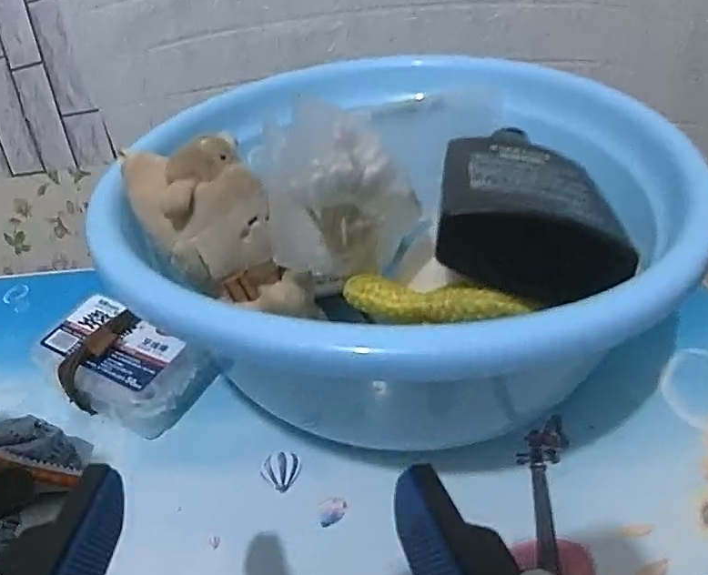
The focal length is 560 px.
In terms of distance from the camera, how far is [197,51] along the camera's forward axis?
66.4 cm

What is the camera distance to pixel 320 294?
20.8cm

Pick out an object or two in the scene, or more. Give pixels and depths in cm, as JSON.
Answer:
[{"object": "basin", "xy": [403, 369], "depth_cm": 12.1}]

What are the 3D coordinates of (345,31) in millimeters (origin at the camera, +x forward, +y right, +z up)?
(638, -1, 314)

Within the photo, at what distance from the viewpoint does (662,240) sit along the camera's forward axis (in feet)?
0.60

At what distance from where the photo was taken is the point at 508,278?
15.3 cm

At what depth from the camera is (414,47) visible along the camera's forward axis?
646 mm

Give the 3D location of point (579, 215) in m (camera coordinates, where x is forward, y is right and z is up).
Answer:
(0.144, 0.062, 0.020)

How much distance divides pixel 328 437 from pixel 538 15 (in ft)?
1.97

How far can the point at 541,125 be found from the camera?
0.922 feet

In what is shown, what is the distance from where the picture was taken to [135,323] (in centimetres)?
24.4

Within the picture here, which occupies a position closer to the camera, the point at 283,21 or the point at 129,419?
the point at 129,419

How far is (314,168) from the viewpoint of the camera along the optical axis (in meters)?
0.18

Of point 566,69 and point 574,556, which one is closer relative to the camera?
point 574,556

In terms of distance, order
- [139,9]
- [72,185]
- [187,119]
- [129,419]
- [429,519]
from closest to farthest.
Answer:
[429,519], [129,419], [187,119], [139,9], [72,185]

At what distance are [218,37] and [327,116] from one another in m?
0.56

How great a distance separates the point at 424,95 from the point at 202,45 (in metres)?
0.46

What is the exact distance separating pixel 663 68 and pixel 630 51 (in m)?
0.05
